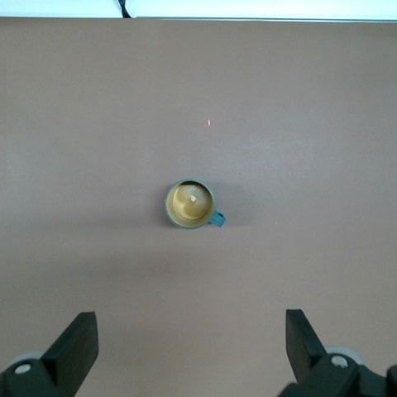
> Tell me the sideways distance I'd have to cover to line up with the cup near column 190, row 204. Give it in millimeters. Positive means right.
-26
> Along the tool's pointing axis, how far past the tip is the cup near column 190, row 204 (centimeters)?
42.7
